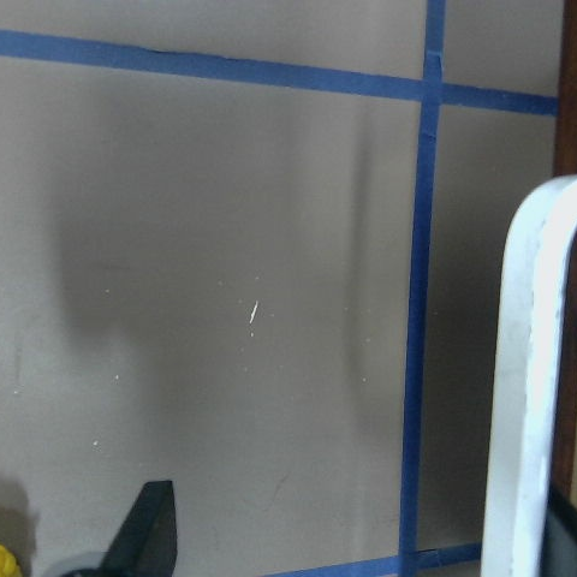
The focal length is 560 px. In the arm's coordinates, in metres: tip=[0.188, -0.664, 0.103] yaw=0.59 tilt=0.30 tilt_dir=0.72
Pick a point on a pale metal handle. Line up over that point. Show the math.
Pale metal handle: pixel (523, 362)
Going straight down, the gripper lands at: (259, 399)
Error right in the picture: about 0.032 m
Error up in the picture: about 0.042 m
Picture right, in the arm's axes = (cos(yaw), sin(yaw)) = (cos(0.59), sin(0.59)) = (0.831, 0.556)
Picture up, in the arm's axes = (-sin(yaw), cos(yaw)) = (-0.556, 0.831)
Move = error right * picture right + error up * picture up = 0.032 * (0.831, 0.556) + 0.042 * (-0.556, 0.831) = (0.003, 0.053) m
Goal = tip + move = (0.188, -0.664) + (0.003, 0.053) = (0.191, -0.611) m
Distance to move = sqrt(0.003^2 + 0.053^2) = 0.053 m
Already lined up (within 0.02 m)? 0.053 >= 0.02, so no
